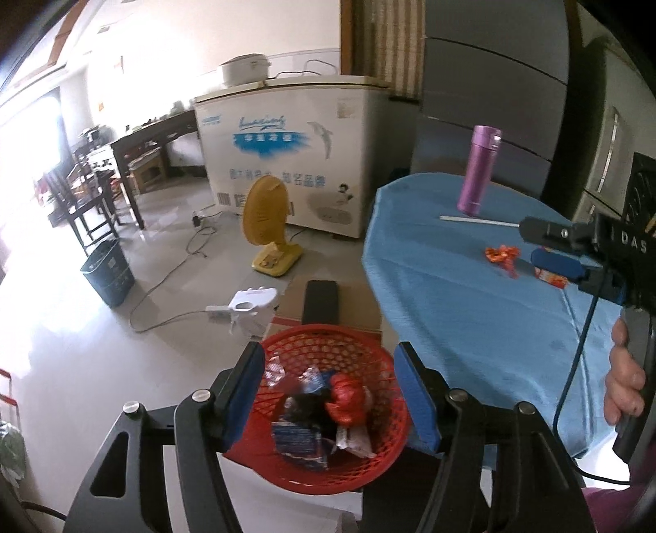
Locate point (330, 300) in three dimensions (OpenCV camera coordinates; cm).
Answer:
(0.5, 4.2, 55.9)

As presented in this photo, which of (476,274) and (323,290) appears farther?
(323,290)

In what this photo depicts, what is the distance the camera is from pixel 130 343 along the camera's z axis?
924 mm

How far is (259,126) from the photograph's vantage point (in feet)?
3.563

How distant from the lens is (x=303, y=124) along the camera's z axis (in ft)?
3.312

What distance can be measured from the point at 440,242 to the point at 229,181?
4.560ft

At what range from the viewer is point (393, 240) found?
16.85 inches

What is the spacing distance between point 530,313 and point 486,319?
10.1 centimetres

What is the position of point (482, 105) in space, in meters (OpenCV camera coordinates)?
(0.554, -0.634, 0.608)

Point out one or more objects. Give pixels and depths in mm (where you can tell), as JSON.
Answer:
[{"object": "blue-clothed table", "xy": [451, 303], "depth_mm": 330}, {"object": "white freezer", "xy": [286, 151], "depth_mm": 1139}, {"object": "red mesh basket", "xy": [381, 458]}, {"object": "yellow fan", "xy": [269, 228], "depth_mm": 1142}, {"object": "purple flask", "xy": [477, 176], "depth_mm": 456}, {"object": "white stick", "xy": [477, 221], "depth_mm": 497}]

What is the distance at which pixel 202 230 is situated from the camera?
1555 mm

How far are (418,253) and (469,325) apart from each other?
0.508 ft

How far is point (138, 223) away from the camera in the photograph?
1.571 meters

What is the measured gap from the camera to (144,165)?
2086mm

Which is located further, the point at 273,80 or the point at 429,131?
the point at 273,80

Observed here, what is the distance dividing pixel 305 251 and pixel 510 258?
108.1 centimetres

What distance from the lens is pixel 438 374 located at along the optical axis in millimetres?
86

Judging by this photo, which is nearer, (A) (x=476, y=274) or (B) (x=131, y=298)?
(A) (x=476, y=274)
